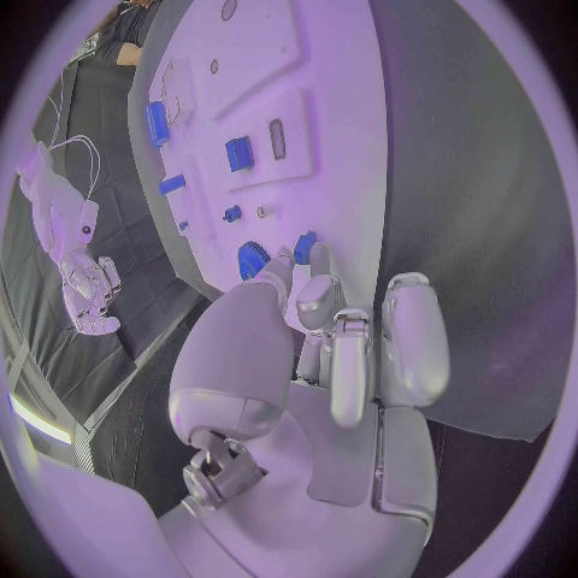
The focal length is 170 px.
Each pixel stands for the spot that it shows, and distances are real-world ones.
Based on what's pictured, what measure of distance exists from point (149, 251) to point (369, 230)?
1.264m

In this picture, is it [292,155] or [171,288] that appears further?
[171,288]

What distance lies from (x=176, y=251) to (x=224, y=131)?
45.9 cm

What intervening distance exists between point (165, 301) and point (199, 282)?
0.951 m

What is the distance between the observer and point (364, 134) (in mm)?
77

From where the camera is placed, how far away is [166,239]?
0.480 m

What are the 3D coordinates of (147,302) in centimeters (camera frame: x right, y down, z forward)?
(-104.4, 7.4, 92.3)

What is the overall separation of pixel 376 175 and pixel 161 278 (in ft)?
4.472

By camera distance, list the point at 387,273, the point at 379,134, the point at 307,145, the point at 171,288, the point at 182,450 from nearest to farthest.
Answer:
the point at 379,134, the point at 307,145, the point at 387,273, the point at 182,450, the point at 171,288

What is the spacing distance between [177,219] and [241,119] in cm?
24.8

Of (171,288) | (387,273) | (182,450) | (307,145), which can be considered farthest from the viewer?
(171,288)

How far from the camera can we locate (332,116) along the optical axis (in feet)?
0.265

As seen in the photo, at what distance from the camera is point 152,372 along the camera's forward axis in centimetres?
79.6

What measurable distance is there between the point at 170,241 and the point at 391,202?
0.615 metres

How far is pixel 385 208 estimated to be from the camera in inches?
3.83

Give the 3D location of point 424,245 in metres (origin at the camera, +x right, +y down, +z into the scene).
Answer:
(0.094, -0.026, 0.091)

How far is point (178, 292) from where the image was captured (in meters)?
1.179

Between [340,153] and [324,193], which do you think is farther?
[324,193]

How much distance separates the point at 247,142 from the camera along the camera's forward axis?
0.114m

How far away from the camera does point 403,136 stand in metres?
0.067

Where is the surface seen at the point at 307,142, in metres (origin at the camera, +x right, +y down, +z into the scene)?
(0.011, -0.080, 0.094)

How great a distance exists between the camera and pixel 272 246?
0.585 feet

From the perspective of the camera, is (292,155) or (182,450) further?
(182,450)
